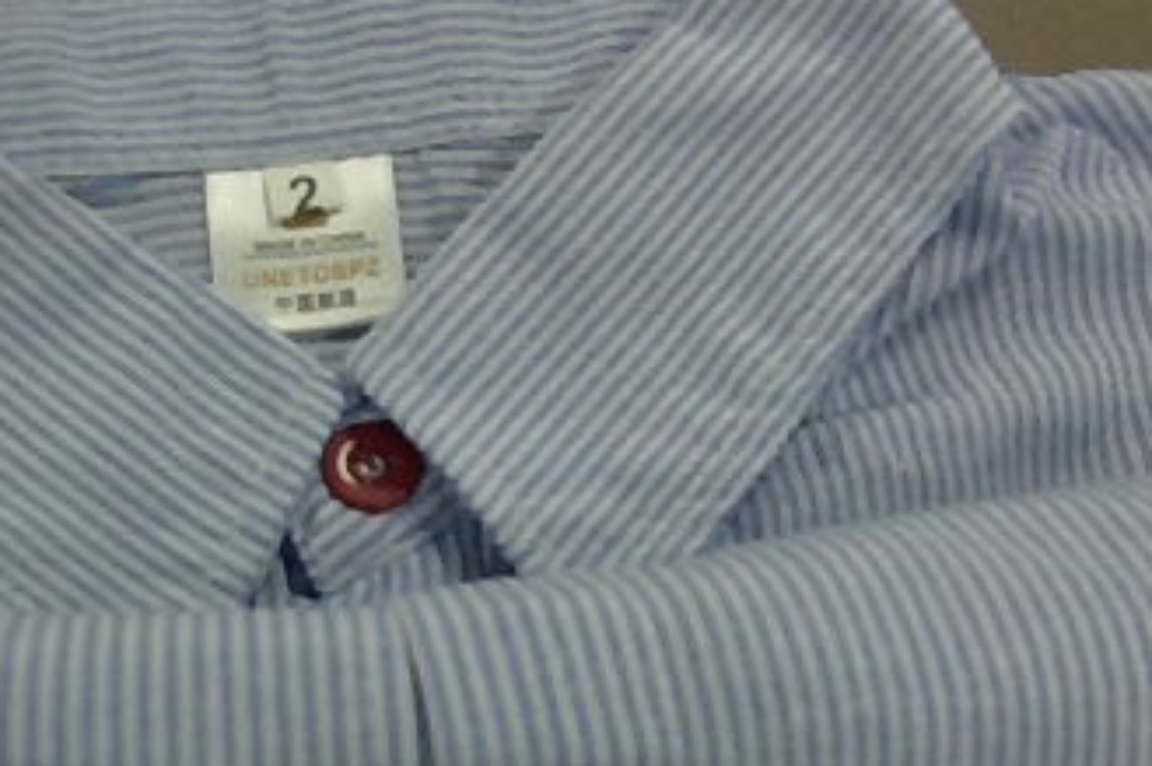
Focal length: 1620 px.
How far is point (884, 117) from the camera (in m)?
0.22
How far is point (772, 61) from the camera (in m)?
0.22
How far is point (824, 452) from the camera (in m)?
0.21
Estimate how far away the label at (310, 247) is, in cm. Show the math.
True size ≈ 2.5 cm
Endpoints: (210, 259), (398, 237)
Apparent size = √((398 - 210)² + (259 - 237)²) = 189 px
Depth = focal length × true size / apparent size = 1620 × 2.5 / 189 = 21.4 cm
